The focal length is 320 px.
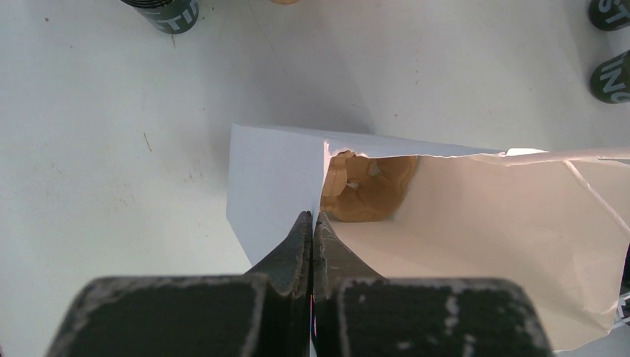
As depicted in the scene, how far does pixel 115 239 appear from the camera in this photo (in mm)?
411

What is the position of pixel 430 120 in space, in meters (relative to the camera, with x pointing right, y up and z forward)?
(0.164, 0.085, 0.459)

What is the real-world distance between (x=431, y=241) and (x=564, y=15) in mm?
434

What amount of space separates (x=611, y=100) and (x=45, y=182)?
793mm

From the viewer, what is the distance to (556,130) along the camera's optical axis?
0.481 meters

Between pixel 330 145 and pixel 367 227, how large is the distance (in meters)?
0.245

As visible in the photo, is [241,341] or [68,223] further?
[68,223]

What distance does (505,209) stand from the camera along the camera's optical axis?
0.265 meters

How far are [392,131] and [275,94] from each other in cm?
17.2

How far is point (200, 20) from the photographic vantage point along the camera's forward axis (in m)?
0.425

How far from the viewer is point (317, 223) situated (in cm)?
12.5

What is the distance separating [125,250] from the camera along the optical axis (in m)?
0.412

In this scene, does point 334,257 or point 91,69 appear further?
point 91,69

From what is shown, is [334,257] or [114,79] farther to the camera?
[114,79]

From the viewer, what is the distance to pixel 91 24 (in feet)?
1.344

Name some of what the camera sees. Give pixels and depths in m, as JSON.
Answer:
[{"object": "bag", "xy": [475, 216], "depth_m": 0.292}]

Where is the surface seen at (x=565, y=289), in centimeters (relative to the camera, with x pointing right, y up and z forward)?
(18.1, -8.0, 23.0)

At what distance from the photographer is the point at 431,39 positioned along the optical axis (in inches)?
18.14
